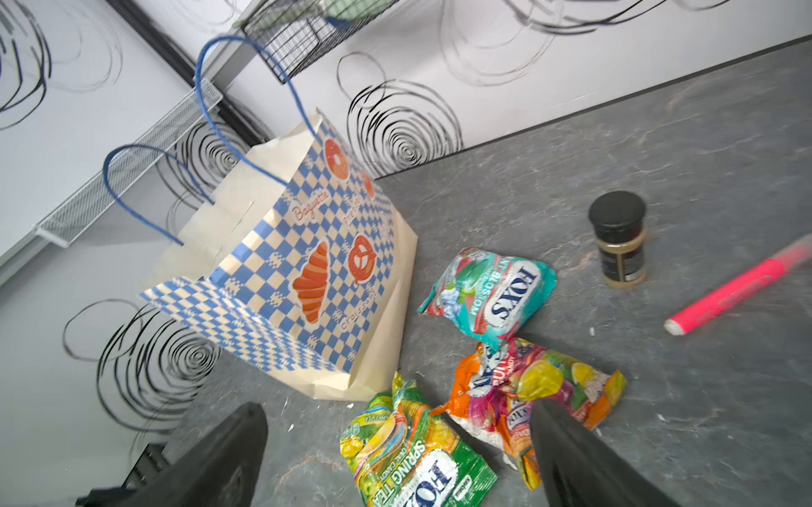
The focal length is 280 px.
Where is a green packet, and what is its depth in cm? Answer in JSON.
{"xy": [412, 463], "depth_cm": 28.8}
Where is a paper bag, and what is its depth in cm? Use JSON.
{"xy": [286, 277], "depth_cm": 24.7}
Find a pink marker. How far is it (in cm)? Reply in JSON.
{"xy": [683, 324], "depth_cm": 25.2}
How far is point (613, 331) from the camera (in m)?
0.29
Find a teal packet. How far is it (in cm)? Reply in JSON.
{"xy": [492, 289], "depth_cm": 34.0}
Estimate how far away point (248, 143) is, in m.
0.87
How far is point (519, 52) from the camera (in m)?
0.50
